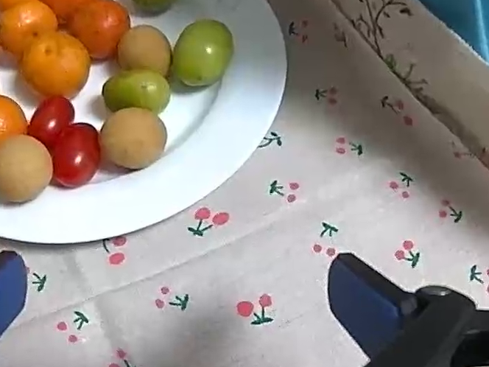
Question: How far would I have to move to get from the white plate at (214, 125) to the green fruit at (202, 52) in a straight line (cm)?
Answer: 3.6 centimetres

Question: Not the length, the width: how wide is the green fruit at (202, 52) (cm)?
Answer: 2.7 centimetres

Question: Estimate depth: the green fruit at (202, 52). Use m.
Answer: 0.257 metres

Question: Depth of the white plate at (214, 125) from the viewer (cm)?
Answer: 25.1 centimetres

